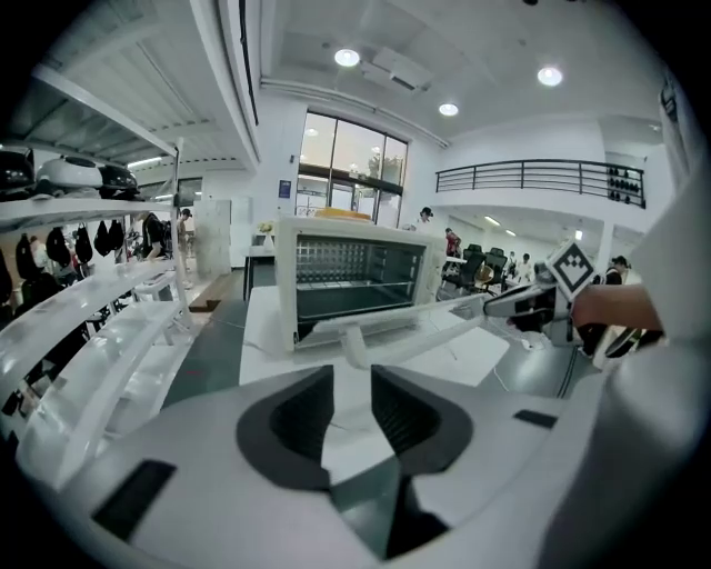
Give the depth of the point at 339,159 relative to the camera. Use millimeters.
approx. 4051 millimeters
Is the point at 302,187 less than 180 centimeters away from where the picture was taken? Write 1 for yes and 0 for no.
0
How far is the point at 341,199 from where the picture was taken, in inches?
approx. 177.9 inches
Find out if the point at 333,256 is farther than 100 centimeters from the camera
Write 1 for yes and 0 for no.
0
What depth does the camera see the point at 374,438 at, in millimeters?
approx. 177 millimeters
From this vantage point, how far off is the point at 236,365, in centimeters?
approx. 108.0 centimeters
